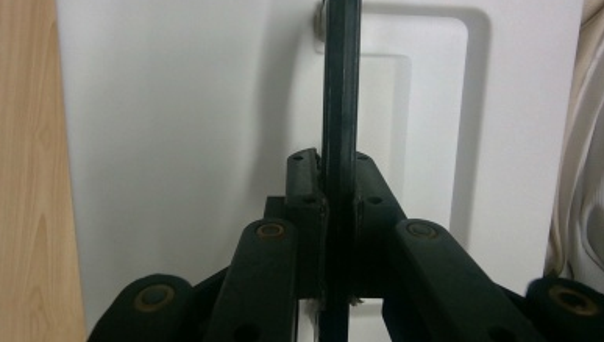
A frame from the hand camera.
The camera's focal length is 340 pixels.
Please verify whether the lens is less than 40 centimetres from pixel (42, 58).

yes

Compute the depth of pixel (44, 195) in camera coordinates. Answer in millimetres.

Estimated at 314 millimetres.

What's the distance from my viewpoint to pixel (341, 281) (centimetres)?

I'd say 9 centimetres.

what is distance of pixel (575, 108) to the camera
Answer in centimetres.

About 33 centimetres from the camera.

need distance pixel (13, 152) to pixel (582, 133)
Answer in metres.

Best guess: 0.54 metres.

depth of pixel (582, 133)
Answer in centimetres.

Estimated at 33 centimetres.

